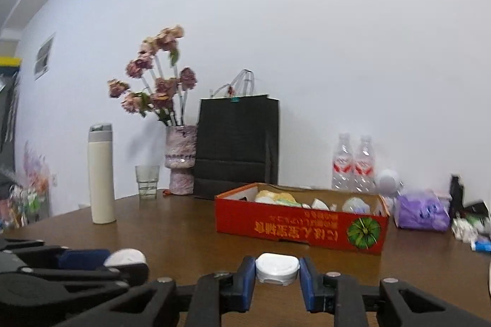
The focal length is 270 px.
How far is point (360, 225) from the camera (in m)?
0.430
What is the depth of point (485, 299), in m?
0.262
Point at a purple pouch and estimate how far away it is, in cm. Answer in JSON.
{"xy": [419, 209], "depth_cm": 57.5}
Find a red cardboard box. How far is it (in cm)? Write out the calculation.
Pixel: (240, 216)
Opposite edges: (214, 203), (387, 226)
Span in pixels = sqrt((387 - 214)^2 + (226 - 203)^2) = 175 px
Actual span ≈ 32.1 cm
Depth = focal length * actual span / span in pixels = 270 * 32.1 / 175 = 49.5 cm
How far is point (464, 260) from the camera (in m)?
0.391
